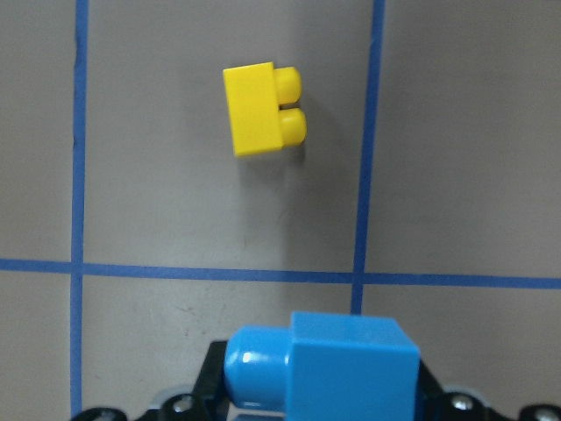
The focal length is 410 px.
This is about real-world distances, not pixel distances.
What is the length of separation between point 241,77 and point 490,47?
0.680 ft

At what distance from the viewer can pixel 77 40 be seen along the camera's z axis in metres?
0.321

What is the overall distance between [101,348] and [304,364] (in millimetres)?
285

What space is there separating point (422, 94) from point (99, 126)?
0.264 m

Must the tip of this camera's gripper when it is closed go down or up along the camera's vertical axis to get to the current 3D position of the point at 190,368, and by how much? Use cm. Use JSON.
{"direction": "down", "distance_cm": 7.7}

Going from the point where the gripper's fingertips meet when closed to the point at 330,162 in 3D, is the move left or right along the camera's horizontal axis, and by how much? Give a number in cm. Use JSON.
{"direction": "right", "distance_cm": 2.7}

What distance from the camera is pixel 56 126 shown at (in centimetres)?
32.7

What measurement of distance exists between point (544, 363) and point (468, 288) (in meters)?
0.100

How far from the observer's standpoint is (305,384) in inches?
4.71

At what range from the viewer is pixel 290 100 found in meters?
0.313

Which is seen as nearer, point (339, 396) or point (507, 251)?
point (339, 396)

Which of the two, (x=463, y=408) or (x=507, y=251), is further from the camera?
(x=507, y=251)

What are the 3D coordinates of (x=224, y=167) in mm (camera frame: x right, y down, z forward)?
(-48, -37, 335)

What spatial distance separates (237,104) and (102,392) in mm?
267

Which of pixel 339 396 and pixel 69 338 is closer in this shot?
pixel 339 396

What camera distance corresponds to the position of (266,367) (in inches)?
4.99

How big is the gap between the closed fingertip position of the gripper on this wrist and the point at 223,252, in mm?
192

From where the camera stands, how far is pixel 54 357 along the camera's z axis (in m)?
0.343

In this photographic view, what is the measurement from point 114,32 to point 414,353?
0.323 meters

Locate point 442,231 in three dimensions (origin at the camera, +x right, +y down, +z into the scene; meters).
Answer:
(0.135, 0.016, 0.346)

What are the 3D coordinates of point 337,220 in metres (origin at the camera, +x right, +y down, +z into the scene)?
(0.046, 0.007, 0.342)

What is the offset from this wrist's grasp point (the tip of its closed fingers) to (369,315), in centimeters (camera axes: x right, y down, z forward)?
(6.2, 3.1, 19.0)

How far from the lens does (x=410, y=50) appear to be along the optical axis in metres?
0.331

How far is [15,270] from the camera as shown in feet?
1.102

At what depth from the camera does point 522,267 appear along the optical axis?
1.152 ft
